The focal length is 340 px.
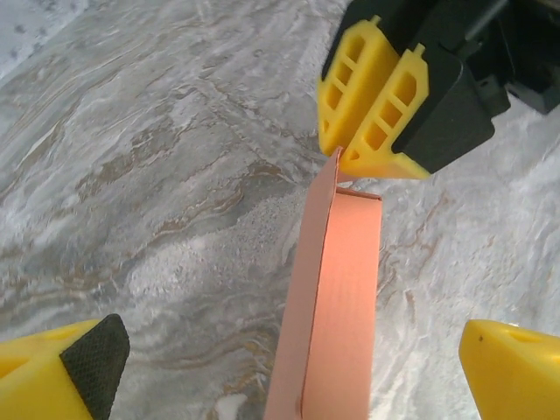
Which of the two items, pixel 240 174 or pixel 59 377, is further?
pixel 240 174

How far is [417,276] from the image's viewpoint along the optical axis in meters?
0.27

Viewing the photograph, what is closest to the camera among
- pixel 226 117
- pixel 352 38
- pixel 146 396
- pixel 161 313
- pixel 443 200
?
pixel 352 38

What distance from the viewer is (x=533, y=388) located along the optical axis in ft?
0.21

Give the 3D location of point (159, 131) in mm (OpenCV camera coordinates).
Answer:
(-131, -83, 361)

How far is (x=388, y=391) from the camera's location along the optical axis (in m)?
0.23

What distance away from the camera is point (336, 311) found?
156 mm

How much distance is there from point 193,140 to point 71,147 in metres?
0.13

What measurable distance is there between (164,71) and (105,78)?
72 mm

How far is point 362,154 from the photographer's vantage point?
15.3cm

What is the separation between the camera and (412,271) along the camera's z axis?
273mm

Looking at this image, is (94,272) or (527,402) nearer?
(527,402)

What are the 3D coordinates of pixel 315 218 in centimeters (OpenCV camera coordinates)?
(1.6, 0.4, 17.2)

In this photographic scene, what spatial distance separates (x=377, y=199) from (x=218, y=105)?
0.818 ft

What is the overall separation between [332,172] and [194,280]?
0.546 ft

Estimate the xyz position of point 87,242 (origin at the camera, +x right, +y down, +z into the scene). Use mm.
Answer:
(-172, 28, 298)

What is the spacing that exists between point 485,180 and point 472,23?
9.39 inches

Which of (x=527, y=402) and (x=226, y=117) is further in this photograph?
(x=226, y=117)

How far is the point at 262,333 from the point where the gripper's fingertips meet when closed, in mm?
172

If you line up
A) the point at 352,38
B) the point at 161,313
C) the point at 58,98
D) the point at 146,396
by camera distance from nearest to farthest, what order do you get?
the point at 352,38, the point at 146,396, the point at 161,313, the point at 58,98

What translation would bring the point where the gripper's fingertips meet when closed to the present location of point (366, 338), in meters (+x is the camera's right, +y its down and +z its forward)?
(0.035, 0.022, 0.060)

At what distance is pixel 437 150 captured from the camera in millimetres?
145

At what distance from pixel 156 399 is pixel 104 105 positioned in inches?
12.30

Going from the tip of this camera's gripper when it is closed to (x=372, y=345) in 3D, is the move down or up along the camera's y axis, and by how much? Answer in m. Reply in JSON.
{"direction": "down", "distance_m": 0.025}

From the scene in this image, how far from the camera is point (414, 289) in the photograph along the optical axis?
0.873ft

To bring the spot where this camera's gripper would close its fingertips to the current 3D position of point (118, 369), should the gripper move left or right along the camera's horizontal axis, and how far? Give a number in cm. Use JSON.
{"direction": "left", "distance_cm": 4.6}

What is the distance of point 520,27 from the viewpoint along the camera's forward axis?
12.3 centimetres
